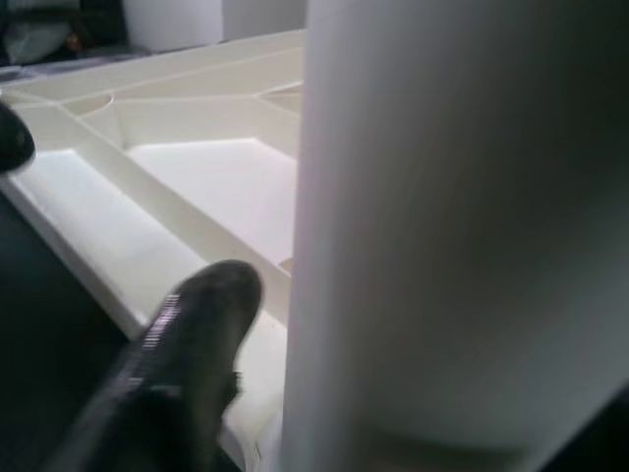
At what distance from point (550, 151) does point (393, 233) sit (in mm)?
23

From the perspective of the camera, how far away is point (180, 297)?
8.7cm

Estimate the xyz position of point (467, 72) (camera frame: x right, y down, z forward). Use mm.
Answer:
(13, -13, 33)

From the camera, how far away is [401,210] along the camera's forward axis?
0.059 metres

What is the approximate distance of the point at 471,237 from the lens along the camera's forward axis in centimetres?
5.4

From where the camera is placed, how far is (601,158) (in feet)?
0.149

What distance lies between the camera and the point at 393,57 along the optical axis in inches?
1.40

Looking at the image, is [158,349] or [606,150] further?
[158,349]

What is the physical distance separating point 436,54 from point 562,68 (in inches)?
0.72

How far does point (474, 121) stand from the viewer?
55 mm

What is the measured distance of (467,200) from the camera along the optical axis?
0.055 metres

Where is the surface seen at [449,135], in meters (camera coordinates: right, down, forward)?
(0.021, -0.015, 0.061)

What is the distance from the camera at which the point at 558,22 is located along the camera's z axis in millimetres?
42

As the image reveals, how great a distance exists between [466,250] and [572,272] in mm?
15

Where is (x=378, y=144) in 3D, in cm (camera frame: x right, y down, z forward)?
(0.9, -1.2, 5.6)

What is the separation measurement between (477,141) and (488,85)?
0.012 meters

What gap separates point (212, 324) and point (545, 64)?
0.061 meters

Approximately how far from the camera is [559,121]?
44 mm

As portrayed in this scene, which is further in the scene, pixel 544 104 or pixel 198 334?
pixel 198 334

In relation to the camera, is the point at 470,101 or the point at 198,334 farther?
the point at 198,334
